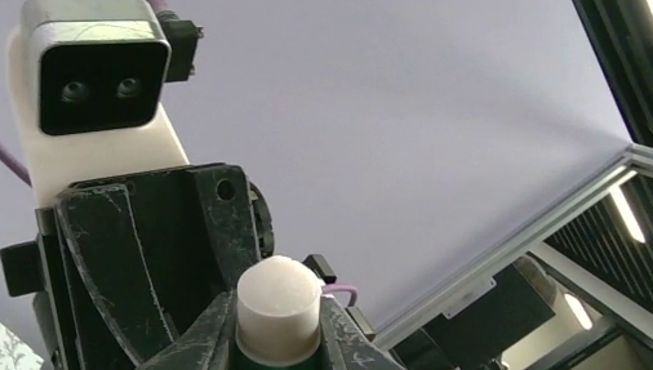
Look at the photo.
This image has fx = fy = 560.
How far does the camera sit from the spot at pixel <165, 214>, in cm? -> Roughly 19.5 cm.
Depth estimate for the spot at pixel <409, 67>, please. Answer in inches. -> Roughly 32.6 in.
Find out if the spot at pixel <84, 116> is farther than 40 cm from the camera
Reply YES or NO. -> NO.
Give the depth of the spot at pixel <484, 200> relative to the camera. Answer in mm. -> Roughly 914 mm.
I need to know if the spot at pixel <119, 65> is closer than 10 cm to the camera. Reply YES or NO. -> NO.
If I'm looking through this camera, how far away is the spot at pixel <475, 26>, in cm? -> Roughly 83.2 cm.
